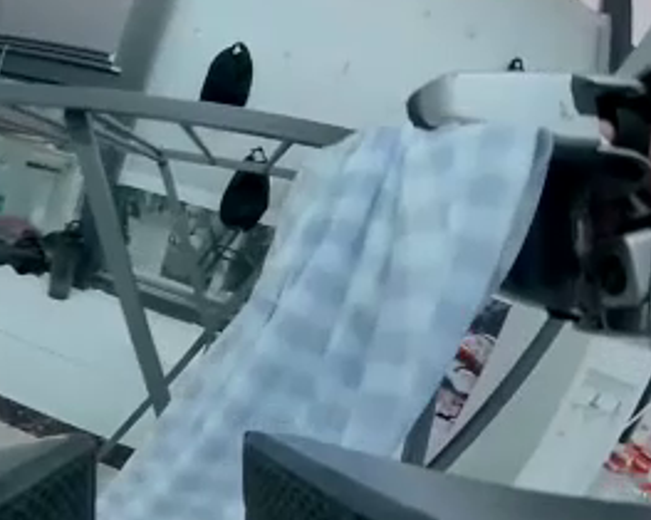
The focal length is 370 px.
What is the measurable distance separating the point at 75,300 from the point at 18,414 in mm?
378

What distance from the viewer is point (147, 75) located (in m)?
0.980

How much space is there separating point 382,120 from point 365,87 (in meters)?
0.116

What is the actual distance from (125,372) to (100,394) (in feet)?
0.320

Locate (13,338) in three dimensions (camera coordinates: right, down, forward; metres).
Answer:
(-0.772, 0.218, 0.721)

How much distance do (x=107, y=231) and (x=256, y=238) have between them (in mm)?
918

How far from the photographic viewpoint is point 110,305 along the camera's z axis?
0.996 meters

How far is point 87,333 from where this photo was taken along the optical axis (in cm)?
83.7

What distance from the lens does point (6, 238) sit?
909 millimetres

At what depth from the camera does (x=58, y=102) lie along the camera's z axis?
0.829ft

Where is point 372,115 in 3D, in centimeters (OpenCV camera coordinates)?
(16.9, -45.9, 122.7)

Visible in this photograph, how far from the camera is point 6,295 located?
751mm

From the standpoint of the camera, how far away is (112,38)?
98.7cm

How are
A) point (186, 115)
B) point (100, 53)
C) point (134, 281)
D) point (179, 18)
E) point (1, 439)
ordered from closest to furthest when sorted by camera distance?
point (186, 115), point (134, 281), point (1, 439), point (100, 53), point (179, 18)

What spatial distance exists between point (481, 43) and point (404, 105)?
15.60 inches

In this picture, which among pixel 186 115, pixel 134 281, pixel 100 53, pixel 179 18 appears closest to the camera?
pixel 186 115

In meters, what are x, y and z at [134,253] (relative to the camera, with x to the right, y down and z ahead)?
(-0.614, -0.018, 1.121)

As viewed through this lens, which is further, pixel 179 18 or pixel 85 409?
pixel 179 18

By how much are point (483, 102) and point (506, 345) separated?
0.979m

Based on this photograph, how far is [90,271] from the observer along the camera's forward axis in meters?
1.000

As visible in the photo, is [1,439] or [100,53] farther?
[100,53]

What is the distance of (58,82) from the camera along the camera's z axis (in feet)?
2.896

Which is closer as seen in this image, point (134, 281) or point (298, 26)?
point (134, 281)
